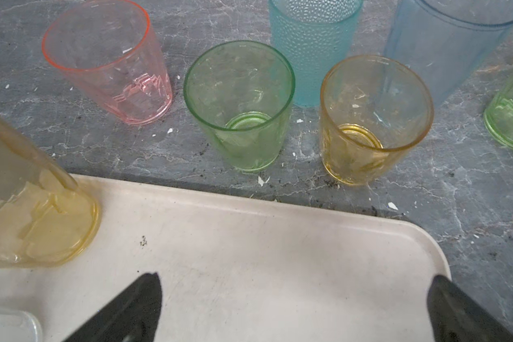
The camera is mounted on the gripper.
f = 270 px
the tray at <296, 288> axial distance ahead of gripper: 8.0 centimetres
